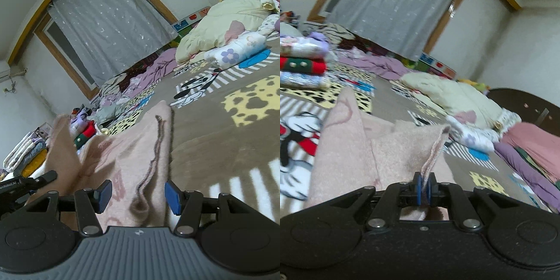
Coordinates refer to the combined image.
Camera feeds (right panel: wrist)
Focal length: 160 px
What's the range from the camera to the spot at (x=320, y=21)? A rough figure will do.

Estimated at 111cm.

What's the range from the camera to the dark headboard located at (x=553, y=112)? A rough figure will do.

Estimated at 93cm.

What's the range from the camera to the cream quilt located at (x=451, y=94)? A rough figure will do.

Estimated at 103cm.

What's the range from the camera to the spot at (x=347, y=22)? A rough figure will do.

Estimated at 116cm.

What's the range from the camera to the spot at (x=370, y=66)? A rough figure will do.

Estimated at 118cm.

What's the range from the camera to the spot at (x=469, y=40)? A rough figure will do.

Estimated at 169cm.

